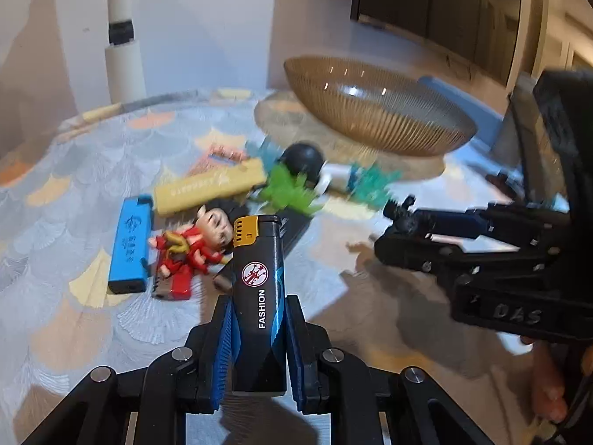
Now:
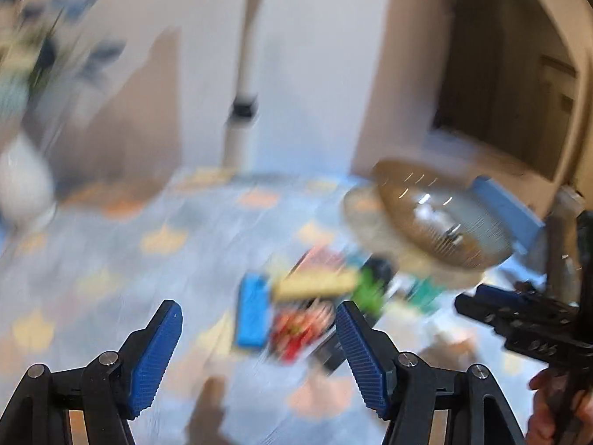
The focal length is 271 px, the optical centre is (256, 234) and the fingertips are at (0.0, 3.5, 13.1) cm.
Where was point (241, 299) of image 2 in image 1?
[118, 227]
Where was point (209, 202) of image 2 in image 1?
[95, 136]
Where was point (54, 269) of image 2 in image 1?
out of view
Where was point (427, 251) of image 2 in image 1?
[367, 143]
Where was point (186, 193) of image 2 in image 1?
[73, 136]
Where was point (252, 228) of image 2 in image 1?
[139, 147]
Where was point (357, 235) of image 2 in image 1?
[274, 136]
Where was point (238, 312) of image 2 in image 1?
[115, 244]
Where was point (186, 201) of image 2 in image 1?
[73, 143]
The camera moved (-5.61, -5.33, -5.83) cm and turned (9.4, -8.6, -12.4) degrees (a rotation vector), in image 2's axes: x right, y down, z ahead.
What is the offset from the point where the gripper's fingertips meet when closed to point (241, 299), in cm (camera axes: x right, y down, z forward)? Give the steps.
In image 1: (118, 227)
Lens distortion: too large to triangulate
Depth by eye ~ 24.0 cm
Right of the camera = (x - centre x) * depth / focal length = (241 - 256) * 24.0 / 271 = -1.3 cm
Down from the camera = (y - centre y) * depth / focal length = (299 - 234) * 24.0 / 271 = 5.8 cm
Offset = (right, down, depth) - fingertips = (-1.3, 5.8, 24.0) - (0.0, 3.5, 13.1) = (-1.3, 2.3, 10.9) cm
Between the fingers? no
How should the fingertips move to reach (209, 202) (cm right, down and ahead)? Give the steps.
In image 1: (95, 136)
Lens distortion: too large to triangulate
Depth by eye ~ 34.5 cm
Right of the camera = (x - centre x) * depth / focal length = (209 - 256) * 34.5 / 271 = -6.0 cm
Down from the camera = (y - centre y) * depth / focal length = (202 - 234) * 34.5 / 271 = -4.1 cm
Offset = (right, down, depth) - fingertips = (-6.0, -4.1, 34.5) - (0.0, 3.5, 13.1) = (-6.0, -7.6, 21.4) cm
Between the fingers? no
